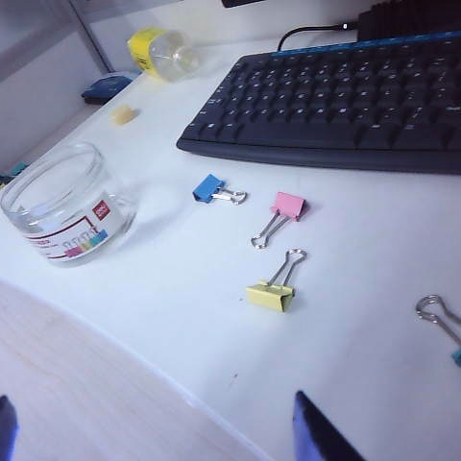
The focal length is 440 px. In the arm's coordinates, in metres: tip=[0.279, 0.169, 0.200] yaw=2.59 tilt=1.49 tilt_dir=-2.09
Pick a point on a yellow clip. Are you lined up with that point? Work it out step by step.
Yellow clip: at (270, 295)
Going straight down, the gripper lands: below the picture
Gap right in the picture: about 0.010 m
Gap up in the picture: about 0.133 m
Picture right, in the arm's axes = (cos(yaw), sin(yaw)) = (cos(2.59), sin(2.59)) = (-0.852, 0.524)
Picture up, in the arm's axes = (-sin(yaw), cos(yaw)) = (-0.524, -0.852)
Move = gap right * picture right + gap up * picture up = 0.010 * (-0.852, 0.524) + 0.133 * (-0.524, -0.852) = (-0.078, -0.108) m
Goal = tip + move = (0.279, 0.169) + (-0.078, -0.108) = (0.201, 0.061) m
Distance to move = sqrt((-0.078)^2 + (-0.108)^2) = 0.133 m
Lined up (within 0.02 m)? 0.133 >= 0.02, so no
